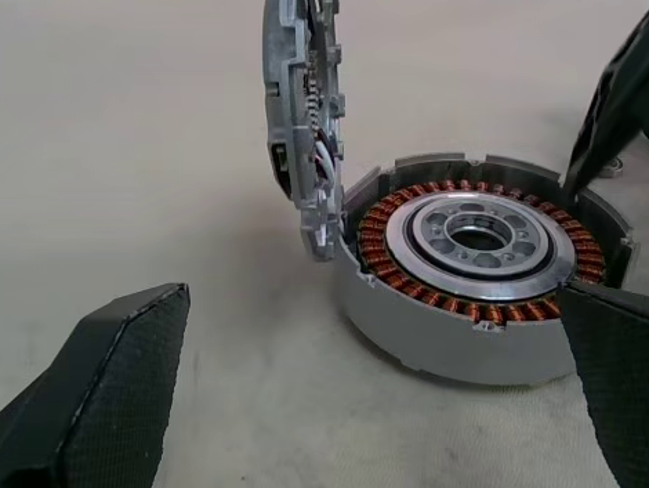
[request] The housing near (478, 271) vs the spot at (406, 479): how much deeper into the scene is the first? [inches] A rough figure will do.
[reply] 1 inch
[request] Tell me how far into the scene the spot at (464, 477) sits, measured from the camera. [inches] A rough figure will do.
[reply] 5 inches
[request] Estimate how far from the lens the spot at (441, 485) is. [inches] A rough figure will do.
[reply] 5 inches
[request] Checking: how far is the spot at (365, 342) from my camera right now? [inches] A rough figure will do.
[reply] 6 inches
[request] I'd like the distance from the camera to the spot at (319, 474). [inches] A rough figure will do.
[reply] 5 inches
